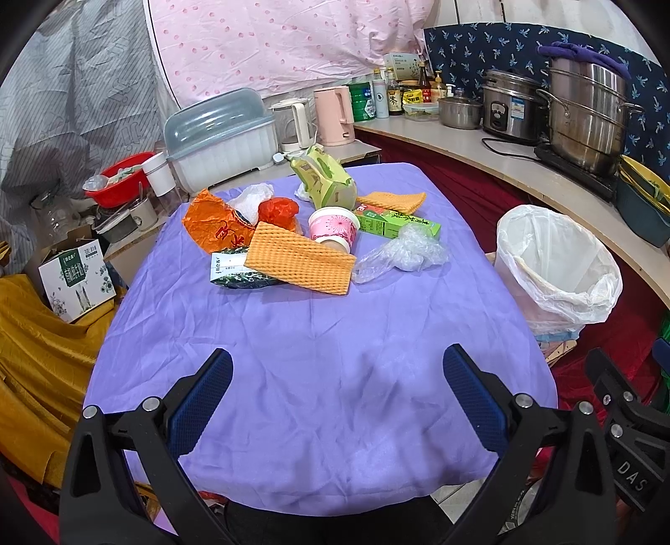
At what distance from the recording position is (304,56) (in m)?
0.801

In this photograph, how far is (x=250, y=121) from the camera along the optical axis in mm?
724

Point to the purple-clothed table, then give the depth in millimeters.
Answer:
(318, 356), 275 millimeters

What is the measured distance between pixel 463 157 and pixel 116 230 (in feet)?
3.684

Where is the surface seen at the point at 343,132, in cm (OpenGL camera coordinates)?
(2.8, 54.9, -91.0)

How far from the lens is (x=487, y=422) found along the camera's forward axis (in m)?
0.063

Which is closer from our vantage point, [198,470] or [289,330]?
[198,470]

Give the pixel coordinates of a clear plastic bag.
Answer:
(402, 253)

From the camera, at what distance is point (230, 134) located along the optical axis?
69.5 centimetres

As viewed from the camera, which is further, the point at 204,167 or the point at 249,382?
the point at 204,167

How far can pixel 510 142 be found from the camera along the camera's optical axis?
66.5cm

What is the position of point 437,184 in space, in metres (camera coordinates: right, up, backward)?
(0.353, 0.304, -0.808)

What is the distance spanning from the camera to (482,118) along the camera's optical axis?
2.486ft

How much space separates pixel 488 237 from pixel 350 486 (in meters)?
0.782

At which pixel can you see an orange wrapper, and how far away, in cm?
[214,226], 36.4 cm

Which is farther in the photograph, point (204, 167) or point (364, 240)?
point (204, 167)

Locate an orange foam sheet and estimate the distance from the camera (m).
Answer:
[299, 262], 0.326 m

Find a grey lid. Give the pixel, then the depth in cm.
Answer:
[220,135], 67.9 cm

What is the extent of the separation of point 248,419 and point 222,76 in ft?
3.581

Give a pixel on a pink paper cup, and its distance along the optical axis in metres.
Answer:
(333, 228), 0.370 metres

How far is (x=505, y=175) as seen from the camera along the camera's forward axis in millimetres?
478

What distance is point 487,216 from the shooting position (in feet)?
2.189

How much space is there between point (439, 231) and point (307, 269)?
0.219 m
